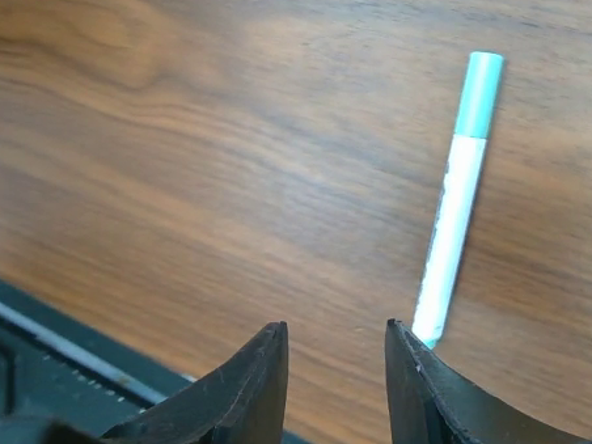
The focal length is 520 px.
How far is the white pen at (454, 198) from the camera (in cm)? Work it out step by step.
Actual size ≈ 1.3 cm
Opposite edges: (441, 196), (473, 203)
Size in pixels = √((473 − 441)² + (203 − 196)²) = 33 px
Distance = focal length × actual size ÷ size in pixels = 520 × 1.3 ÷ 33 = 20.5 cm
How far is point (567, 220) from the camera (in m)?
0.199
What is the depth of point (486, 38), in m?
0.193
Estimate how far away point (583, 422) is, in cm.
21.7
